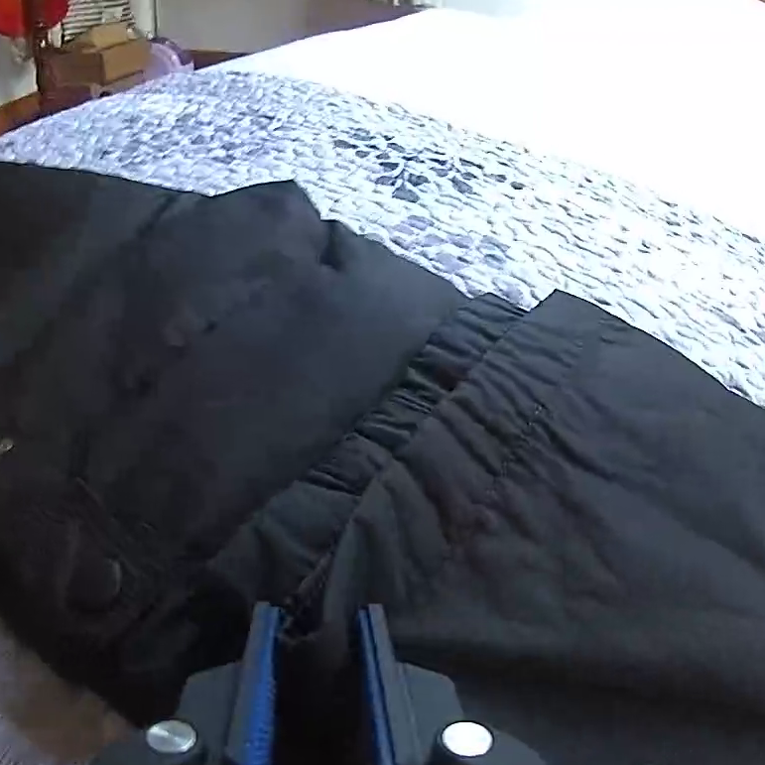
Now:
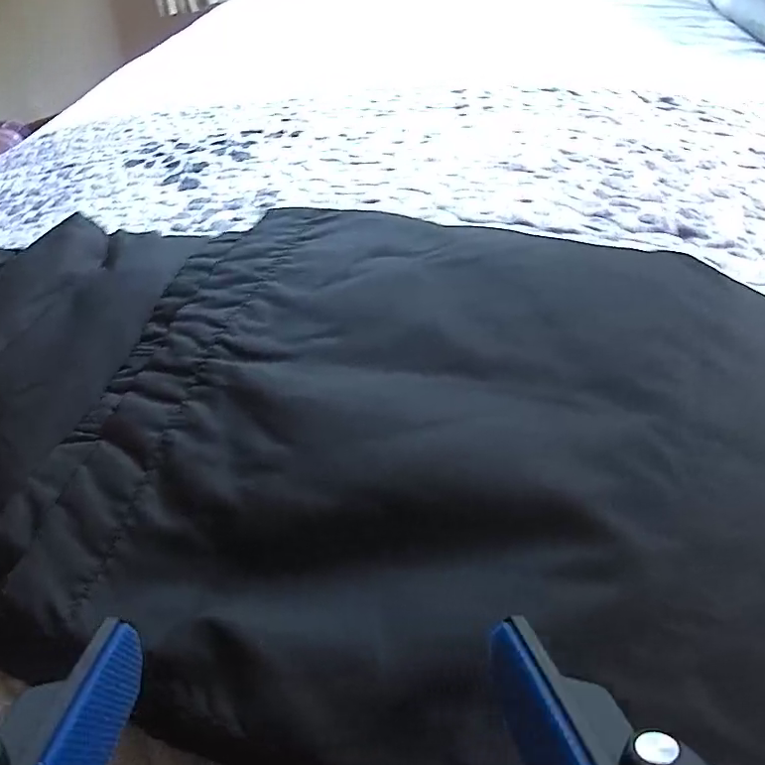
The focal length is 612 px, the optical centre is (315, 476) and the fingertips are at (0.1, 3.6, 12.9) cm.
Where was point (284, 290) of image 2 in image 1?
[600, 394]
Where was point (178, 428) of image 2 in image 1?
[494, 508]
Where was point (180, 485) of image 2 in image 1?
[488, 577]
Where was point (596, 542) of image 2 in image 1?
out of view
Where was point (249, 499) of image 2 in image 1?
[573, 622]
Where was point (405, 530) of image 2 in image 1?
[701, 702]
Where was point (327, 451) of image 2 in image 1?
[653, 601]
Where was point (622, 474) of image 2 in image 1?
out of view
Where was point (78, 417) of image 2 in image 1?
[315, 452]
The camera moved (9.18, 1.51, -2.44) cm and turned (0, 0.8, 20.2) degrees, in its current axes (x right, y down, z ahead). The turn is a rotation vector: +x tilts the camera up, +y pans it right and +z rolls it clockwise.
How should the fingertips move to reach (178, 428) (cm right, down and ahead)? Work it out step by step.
In image 1: (494, 508)
Lens distortion: small
Without the rotation = (494, 508) rotated by (0, -0.8, -20.2) degrees = (485, 446)
Disparity in x = 485 − 178 = 307 px
Pixels from centre = 485 − 315 = 170 px
Depth = (focal length × move right − pixels from centre × move ahead) / disparity = (612 × 9.18 − 170 × (-2.44)) / 307 = (5618.16 − (-414.8)) / 307 = 6032.96 / 307 = 19.7 cm
Right of the camera = (x − centre x) × depth / focal length = (178 − 315) × 19.7 / 612 = -4.4 cm
Down from the camera = (y − centre y) × depth / focal length = (428 − 476) × 19.7 / 612 = -1.5 cm
From the fingertips = (right, down, depth) − fingertips = (-4.4, -1.5, 19.7) − (0.1, 3.6, 12.9) = (-4.5, -5.1, 6.8) cm
Between the fingers? no
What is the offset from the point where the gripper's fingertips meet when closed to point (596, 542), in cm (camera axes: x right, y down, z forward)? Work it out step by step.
In image 1: out of view, so can't triangulate
Depth ≈ 13.6 cm
Right of the camera ≈ 6.8 cm
Down from the camera ≈ 1.6 cm
From the fingertips = (right, down, depth) − fingertips = (6.8, 1.6, 13.6) − (0.1, 3.6, 12.9) = (6.7, -2.0, 0.7) cm
Between the fingers? no
